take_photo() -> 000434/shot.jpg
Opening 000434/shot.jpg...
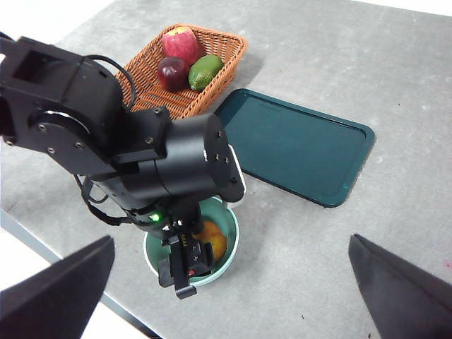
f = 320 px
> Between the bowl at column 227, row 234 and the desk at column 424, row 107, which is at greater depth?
desk
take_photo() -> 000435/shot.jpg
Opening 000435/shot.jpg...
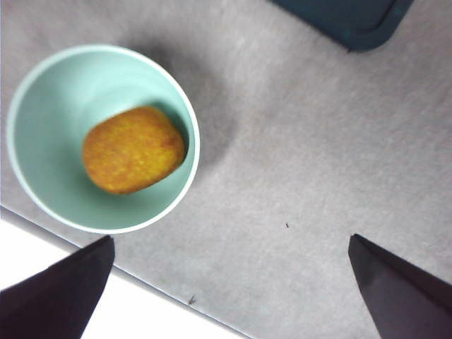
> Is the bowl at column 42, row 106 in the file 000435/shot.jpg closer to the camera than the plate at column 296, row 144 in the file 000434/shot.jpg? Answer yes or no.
Yes
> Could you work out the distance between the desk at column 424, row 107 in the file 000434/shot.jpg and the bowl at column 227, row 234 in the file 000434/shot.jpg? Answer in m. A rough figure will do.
0.39
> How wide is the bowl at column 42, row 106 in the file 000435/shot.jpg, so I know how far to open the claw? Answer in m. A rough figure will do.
0.12
